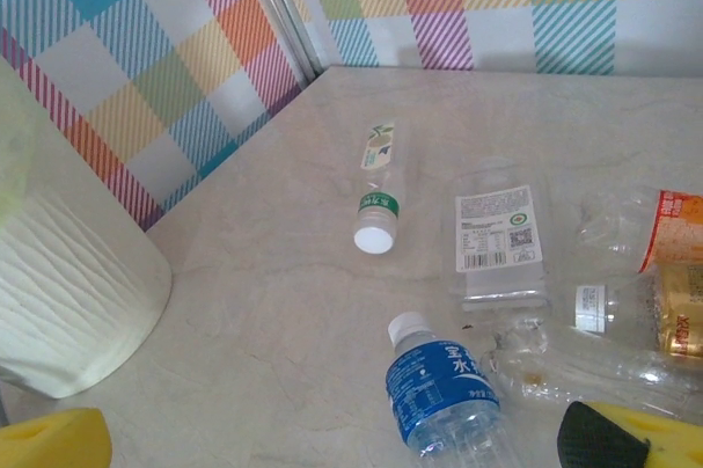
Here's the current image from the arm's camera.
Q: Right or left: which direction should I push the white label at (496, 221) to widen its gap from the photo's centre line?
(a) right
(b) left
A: a
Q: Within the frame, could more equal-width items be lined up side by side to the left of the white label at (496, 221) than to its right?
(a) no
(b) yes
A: b
